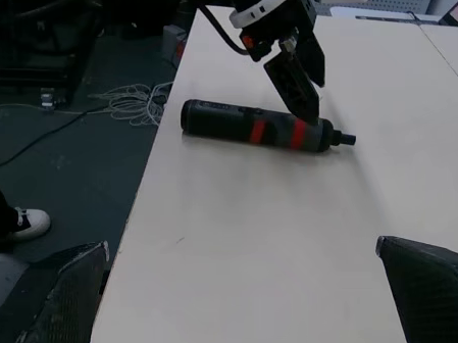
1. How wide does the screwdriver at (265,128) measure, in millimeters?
36
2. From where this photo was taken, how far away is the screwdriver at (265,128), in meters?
0.39
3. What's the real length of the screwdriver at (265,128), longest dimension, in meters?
0.17
